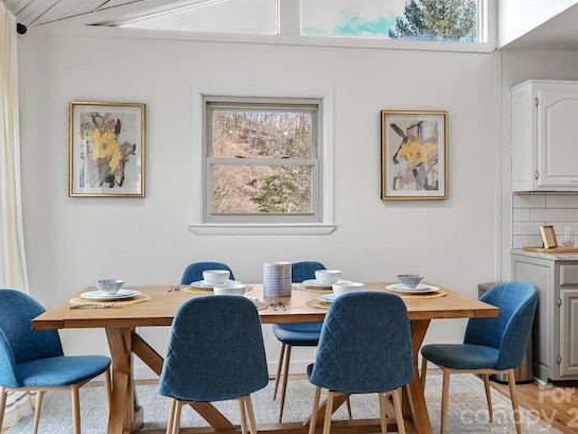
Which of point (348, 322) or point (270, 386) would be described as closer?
point (348, 322)

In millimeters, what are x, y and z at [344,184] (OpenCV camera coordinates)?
(407, -242, 4205)

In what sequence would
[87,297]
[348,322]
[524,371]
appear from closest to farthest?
1. [348,322]
2. [87,297]
3. [524,371]

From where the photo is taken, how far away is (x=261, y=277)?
13.6 feet

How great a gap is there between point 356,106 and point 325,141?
353 millimetres

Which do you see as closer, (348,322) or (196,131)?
(348,322)

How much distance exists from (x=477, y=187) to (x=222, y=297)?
277cm

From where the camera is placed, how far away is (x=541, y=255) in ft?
12.7

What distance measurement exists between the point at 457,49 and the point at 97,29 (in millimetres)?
2601

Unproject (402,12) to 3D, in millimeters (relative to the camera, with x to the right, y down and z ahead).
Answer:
(864, -1557, 4336)

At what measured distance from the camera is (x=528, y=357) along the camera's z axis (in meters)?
3.83

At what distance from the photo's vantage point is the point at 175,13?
4127mm

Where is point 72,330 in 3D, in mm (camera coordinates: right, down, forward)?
(-1487, 781, 3989)

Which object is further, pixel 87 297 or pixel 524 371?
pixel 524 371

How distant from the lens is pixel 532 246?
4.33 m

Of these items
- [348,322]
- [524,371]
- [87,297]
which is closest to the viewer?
[348,322]

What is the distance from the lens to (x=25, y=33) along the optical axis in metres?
3.95

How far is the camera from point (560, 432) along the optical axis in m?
2.99

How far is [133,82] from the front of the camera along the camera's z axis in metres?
4.04

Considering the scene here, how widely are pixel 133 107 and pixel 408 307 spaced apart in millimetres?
2487

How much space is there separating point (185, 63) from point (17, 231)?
1.59 metres

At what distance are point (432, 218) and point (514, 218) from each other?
0.66 meters

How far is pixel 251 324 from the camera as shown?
2.24 m
